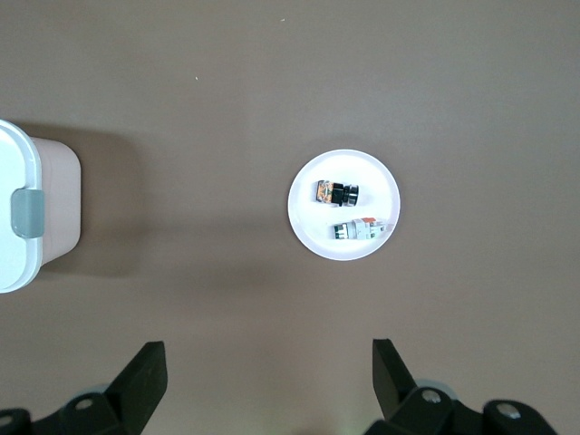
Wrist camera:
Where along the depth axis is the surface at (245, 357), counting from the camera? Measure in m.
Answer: I'd say 0.646 m.
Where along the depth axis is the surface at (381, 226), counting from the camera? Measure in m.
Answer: I'd say 0.569 m.
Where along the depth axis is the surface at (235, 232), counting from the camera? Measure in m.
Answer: I'd say 0.610 m.
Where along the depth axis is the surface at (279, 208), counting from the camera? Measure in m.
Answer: I'd say 0.602 m.
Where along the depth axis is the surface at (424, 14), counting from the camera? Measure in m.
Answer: I'd say 0.546 m.
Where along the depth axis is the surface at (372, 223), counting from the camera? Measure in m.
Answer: I'd say 0.569 m.
